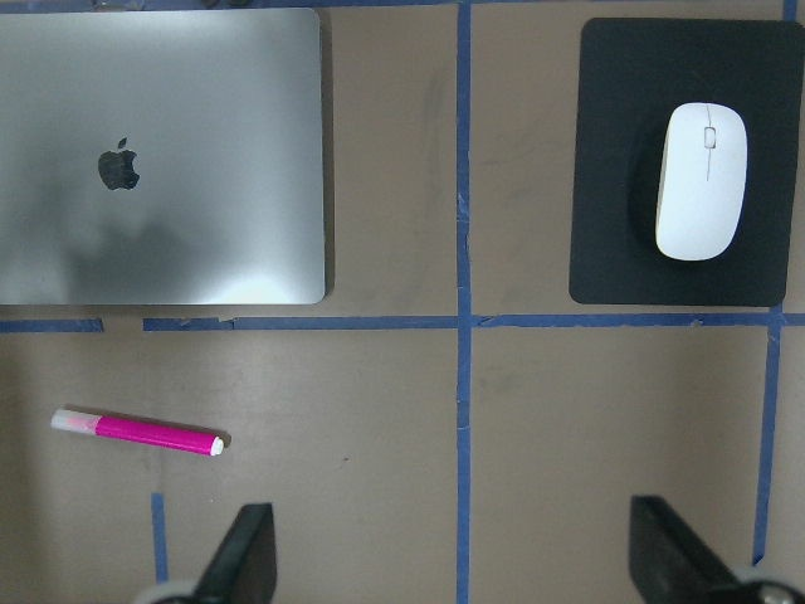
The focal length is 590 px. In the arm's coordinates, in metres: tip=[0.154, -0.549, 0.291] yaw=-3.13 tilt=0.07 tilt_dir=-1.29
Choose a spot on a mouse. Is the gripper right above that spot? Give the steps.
Mouse: at (702, 173)
Going straight down, the gripper lands at: (429, 360)
Offset right in the picture ≈ 0.193 m
Offset up in the picture ≈ 0.134 m
Picture right, in the arm's axes = (cos(yaw), sin(yaw)) = (cos(-3.13), sin(-3.13)) = (-1.000, -0.012)
Picture up, in the arm's axes = (-sin(yaw), cos(yaw)) = (0.012, -1.000)
Move = offset right × picture right + offset up × picture up = 0.193 × (-1.000, -0.012) + 0.134 × (0.012, -1.000) = (-0.191, -0.136) m
New position = tip + move = (0.154, -0.549) + (-0.191, -0.136) = (-0.037, -0.685) m
Distance to move = √((-0.191)² + (-0.136)²) = 0.234 m
Lined up (within 0.02 m)? 0.234 ≥ 0.02, so no
